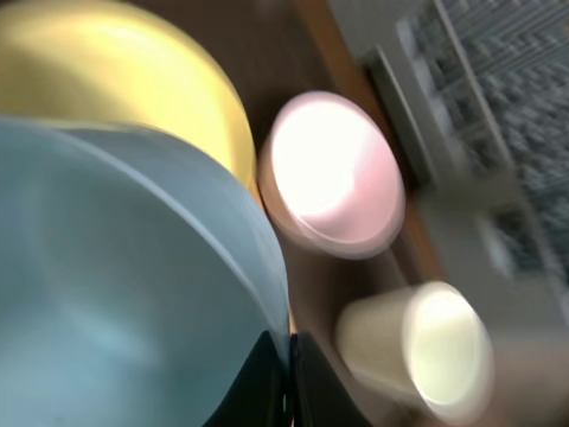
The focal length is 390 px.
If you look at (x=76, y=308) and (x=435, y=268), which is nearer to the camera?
(x=76, y=308)

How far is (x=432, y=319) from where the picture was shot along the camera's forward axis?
0.810 ft

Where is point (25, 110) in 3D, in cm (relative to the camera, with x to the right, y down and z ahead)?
(-16.0, -6.4, 23.5)

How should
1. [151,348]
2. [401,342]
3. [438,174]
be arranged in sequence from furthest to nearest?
[438,174] > [401,342] > [151,348]

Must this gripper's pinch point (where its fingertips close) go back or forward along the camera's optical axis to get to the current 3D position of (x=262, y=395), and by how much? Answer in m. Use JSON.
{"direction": "back", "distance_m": 0.032}

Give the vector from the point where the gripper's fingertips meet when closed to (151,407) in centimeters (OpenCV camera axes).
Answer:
(-4.5, 3.4, 3.9)

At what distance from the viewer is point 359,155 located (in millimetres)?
329

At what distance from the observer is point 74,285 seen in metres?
0.142

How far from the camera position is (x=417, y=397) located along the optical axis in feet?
0.773

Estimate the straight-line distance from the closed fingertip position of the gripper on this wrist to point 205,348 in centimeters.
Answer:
6.1

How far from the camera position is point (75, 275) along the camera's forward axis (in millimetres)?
141

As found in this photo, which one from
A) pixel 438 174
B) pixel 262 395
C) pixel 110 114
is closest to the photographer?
pixel 262 395

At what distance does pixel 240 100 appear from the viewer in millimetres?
295

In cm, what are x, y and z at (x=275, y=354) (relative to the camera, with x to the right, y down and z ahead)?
(-0.2, 2.9, 7.9)

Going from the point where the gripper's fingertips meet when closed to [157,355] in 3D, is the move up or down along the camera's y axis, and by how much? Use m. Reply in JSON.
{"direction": "down", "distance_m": 0.020}

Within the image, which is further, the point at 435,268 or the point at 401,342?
the point at 435,268

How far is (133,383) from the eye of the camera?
0.454ft

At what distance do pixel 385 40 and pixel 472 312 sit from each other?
0.255 m

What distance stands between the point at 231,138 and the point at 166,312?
0.166m

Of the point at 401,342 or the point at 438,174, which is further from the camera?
the point at 438,174

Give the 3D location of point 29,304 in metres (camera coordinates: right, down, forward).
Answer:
(-0.088, 0.031, 0.130)

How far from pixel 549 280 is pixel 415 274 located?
4.19 inches

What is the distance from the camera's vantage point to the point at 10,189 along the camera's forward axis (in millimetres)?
116

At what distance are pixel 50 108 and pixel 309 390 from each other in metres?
0.255

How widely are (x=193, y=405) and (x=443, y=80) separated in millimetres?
319

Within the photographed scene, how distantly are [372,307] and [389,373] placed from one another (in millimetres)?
54

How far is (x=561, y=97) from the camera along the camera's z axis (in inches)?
19.26
